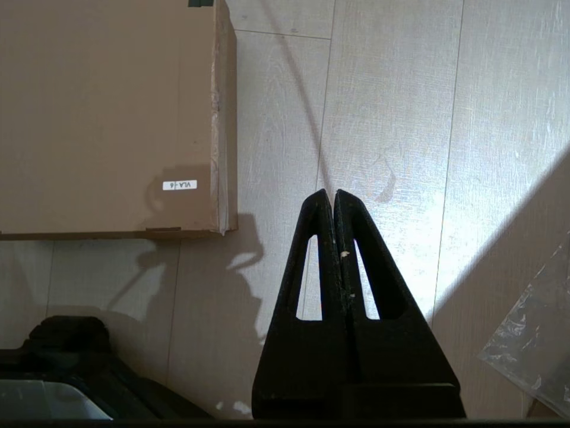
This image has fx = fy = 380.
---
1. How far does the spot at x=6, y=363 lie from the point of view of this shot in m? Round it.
0.40 m
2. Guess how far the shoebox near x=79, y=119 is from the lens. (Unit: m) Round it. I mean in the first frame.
0.48 m
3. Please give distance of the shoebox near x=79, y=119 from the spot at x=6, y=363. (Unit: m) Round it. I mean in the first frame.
0.29 m
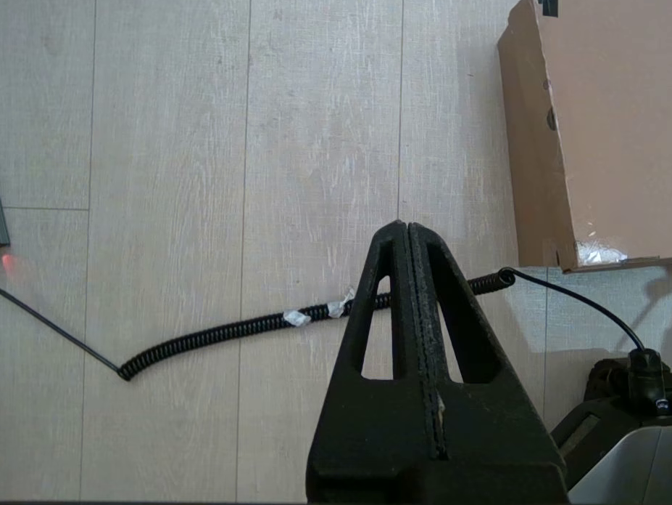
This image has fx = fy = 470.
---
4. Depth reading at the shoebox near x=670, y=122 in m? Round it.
0.48 m
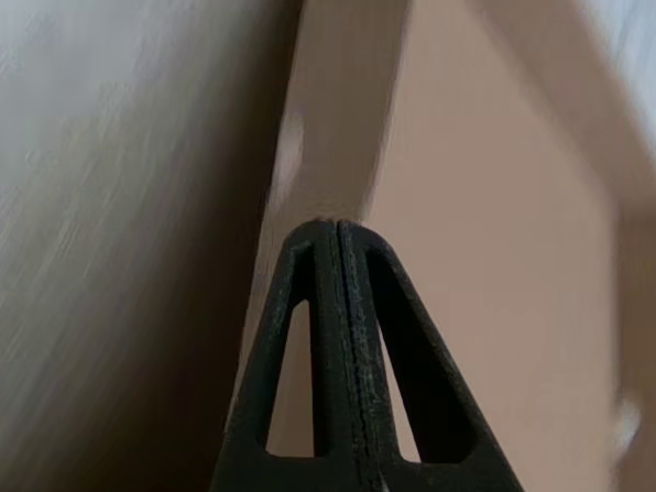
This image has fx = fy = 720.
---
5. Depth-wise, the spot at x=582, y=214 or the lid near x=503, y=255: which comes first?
the lid near x=503, y=255
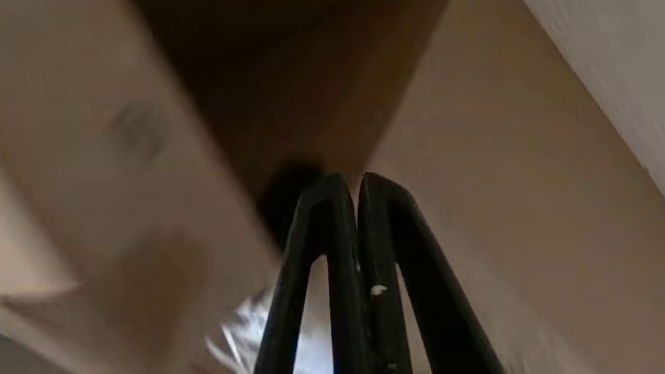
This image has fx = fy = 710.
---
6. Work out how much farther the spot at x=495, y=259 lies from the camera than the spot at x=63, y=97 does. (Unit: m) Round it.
0.07 m
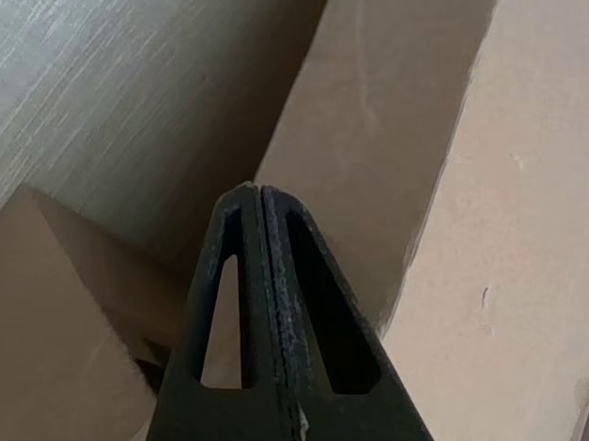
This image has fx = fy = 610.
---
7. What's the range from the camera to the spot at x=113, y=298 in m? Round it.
0.18 m
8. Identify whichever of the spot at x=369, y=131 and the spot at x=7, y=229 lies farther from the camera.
the spot at x=7, y=229
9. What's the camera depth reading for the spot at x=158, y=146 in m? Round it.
0.26 m
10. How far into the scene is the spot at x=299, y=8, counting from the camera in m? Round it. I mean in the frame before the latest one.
0.29 m
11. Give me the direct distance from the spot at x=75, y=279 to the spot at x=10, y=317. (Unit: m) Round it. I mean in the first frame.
0.12 m
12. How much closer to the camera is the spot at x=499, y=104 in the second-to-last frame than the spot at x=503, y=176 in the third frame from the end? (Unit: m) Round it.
0.12 m
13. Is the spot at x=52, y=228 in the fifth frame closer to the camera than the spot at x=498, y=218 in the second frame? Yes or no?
yes
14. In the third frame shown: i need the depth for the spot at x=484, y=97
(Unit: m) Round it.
0.32 m
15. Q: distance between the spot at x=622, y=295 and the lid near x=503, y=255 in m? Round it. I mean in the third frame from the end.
0.14 m
